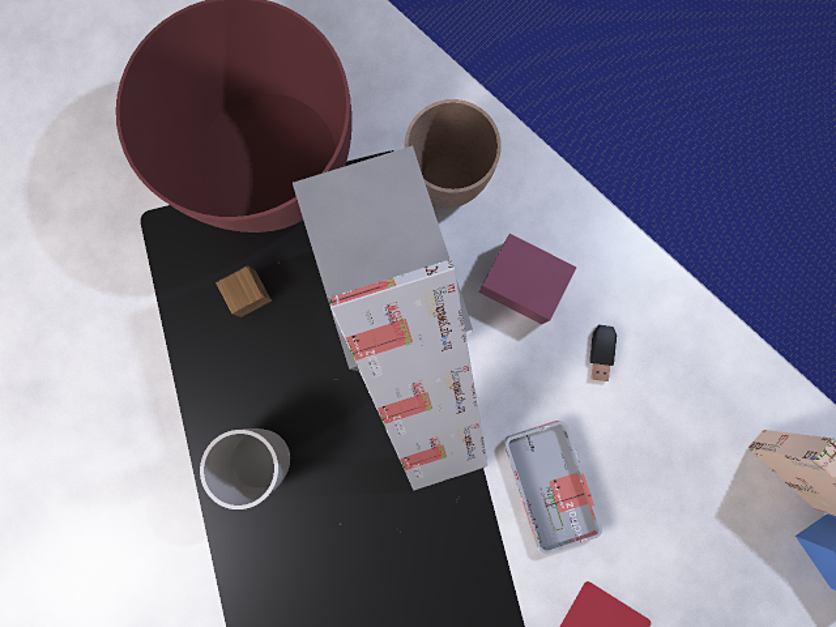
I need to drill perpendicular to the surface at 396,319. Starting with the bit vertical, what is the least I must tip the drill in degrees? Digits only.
61
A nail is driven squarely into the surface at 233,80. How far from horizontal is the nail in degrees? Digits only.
17
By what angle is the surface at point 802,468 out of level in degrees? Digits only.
90
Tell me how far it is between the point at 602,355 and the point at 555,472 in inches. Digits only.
4
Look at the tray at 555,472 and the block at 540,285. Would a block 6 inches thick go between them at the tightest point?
No
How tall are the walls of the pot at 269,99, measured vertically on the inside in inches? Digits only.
4
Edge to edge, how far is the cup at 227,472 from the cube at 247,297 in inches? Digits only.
3
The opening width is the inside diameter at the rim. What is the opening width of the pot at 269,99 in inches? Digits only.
6
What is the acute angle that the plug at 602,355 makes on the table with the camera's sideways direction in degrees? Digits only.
82
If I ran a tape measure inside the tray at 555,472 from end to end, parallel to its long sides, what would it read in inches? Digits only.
3
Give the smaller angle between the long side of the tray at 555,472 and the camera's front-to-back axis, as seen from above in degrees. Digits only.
17
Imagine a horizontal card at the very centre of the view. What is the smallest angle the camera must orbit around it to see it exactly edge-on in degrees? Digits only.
84
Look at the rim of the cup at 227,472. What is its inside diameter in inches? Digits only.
2
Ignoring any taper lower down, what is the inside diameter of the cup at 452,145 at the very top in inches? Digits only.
2
